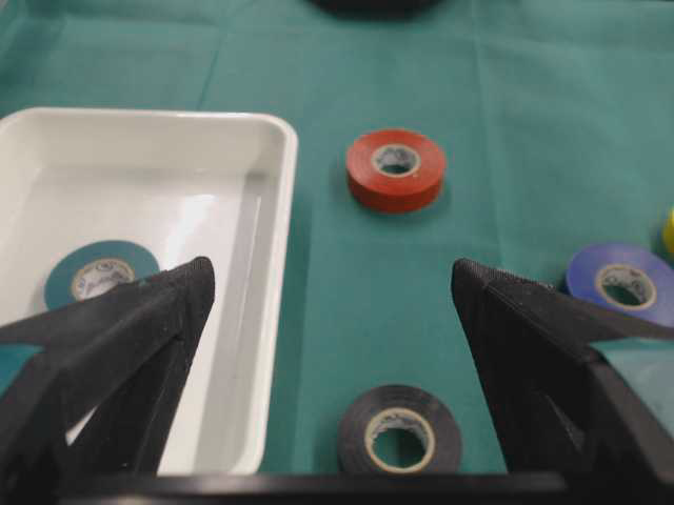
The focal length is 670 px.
[request] Let me know the depth of the point at <265, 459>.
[reply] Roughly 37.2 cm.
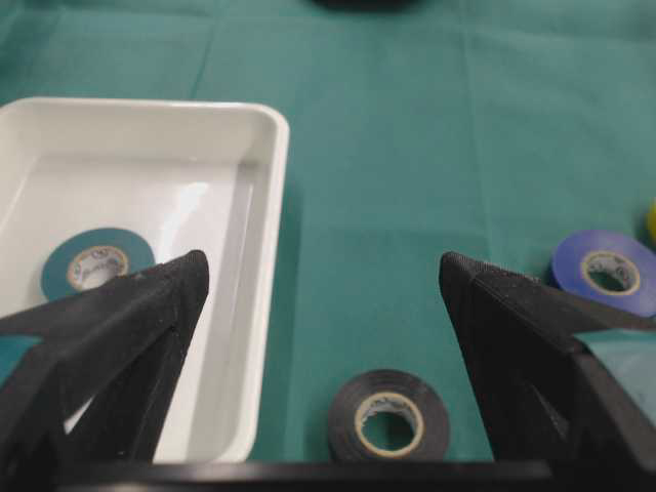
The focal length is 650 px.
[request] Let me know the depth of the point at <391, 327>.
[reply] Roughly 42.2 cm.
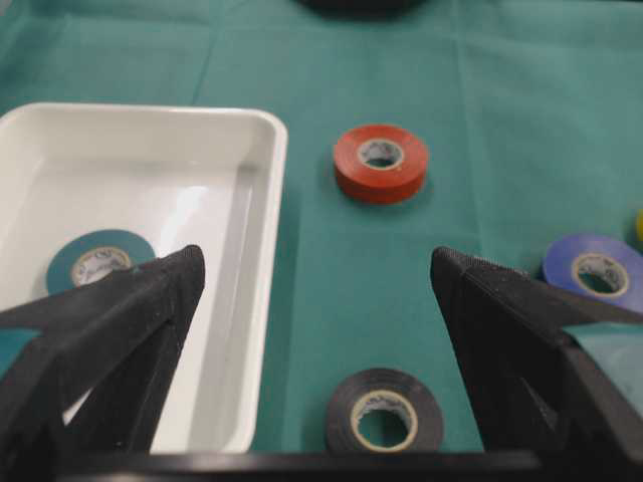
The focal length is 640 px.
[request] Let me know the depth of the point at <356, 39>.
[reply] Roughly 64.7 cm.
